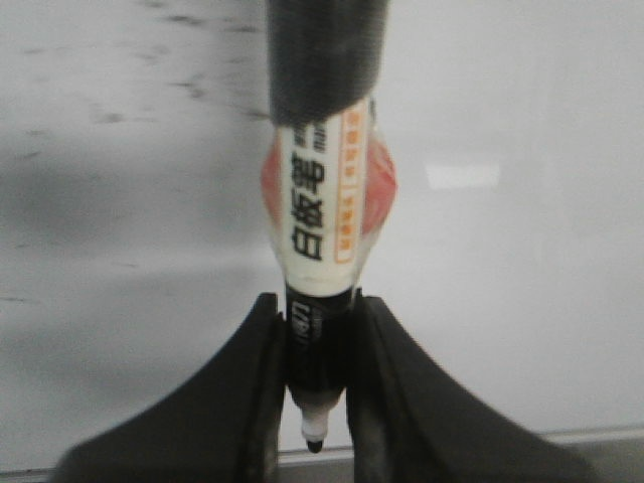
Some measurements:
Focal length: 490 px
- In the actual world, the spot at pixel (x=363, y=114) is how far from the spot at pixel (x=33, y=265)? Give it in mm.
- about 143 millimeters
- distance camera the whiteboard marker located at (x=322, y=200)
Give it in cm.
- about 8.3 centimeters
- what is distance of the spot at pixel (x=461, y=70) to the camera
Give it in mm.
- about 132 millimeters
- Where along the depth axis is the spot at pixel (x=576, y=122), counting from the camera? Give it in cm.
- about 14.6 centimeters
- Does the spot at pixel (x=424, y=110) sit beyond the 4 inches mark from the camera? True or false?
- true
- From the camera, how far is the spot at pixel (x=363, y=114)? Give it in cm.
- about 7.7 centimeters
